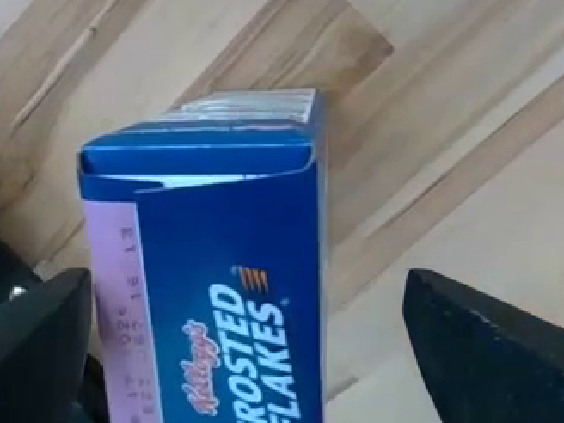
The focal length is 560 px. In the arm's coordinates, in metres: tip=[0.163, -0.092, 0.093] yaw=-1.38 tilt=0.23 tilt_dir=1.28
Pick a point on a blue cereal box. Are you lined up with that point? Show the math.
Blue cereal box: pixel (219, 313)
Going straight down, the gripper lands at: (256, 295)
Error right in the picture ~ -0.005 m
Error up in the picture ~ 0.003 m
Picture right, in the arm's axes = (cos(yaw), sin(yaw)) = (cos(-1.38), sin(-1.38)) = (0.190, -0.982)
Picture up, in the arm's axes = (-sin(yaw), cos(yaw)) = (0.982, 0.190)
Move = error right * picture right + error up * picture up = -0.005 * (0.190, -0.982) + 0.003 * (0.982, 0.190) = (0.002, 0.005) m
Goal = tip + move = (0.163, -0.092) + (0.002, 0.005) = (0.165, -0.087) m
Length of the move = sqrt(0.002**2 + 0.005**2) = 0.005 m
Lined up (within 0.02 m)? 0.005 < 0.02, so yes
